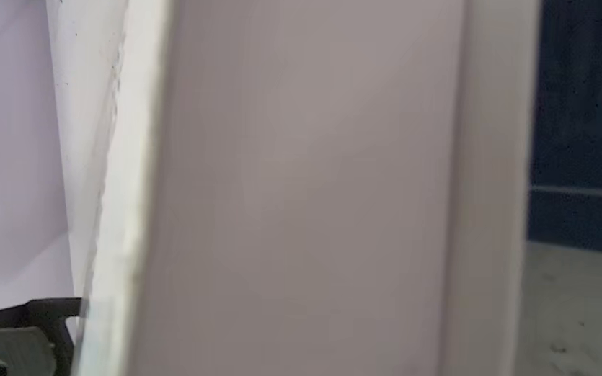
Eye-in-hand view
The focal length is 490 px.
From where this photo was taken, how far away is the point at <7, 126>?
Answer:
67.8 centimetres.
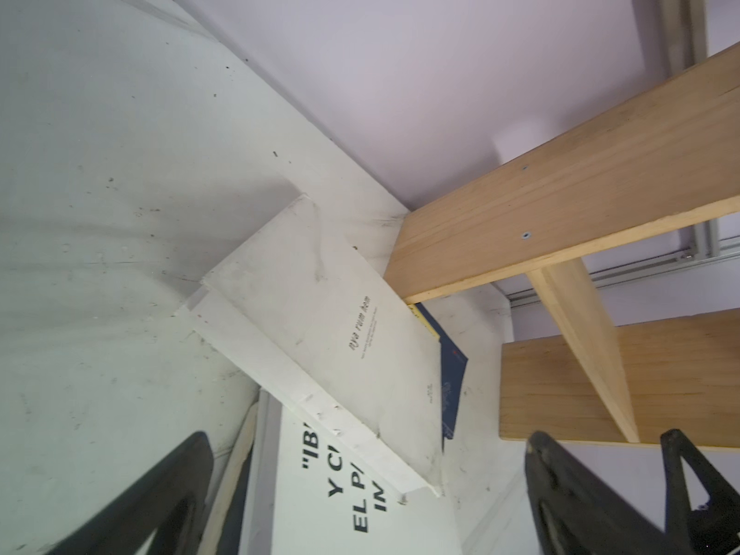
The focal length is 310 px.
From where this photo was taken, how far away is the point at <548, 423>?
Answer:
55.5 centimetres.
